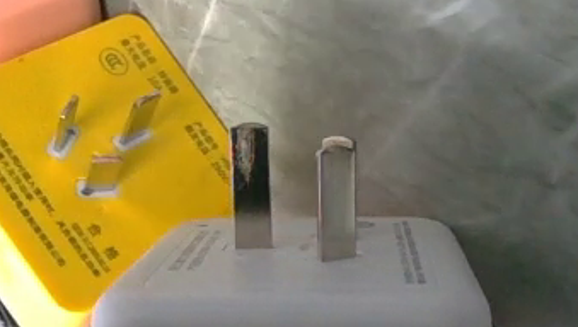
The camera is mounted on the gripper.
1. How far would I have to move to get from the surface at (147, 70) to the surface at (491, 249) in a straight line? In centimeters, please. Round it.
10 centimeters
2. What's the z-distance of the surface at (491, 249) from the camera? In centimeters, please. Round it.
14 centimeters
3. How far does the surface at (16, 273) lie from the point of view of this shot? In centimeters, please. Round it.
17 centimeters
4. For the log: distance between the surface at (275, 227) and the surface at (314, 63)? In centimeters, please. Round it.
4 centimeters
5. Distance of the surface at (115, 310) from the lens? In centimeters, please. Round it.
10 centimeters
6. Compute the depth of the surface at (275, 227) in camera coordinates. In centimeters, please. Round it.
14 centimeters
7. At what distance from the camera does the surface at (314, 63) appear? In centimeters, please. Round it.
15 centimeters
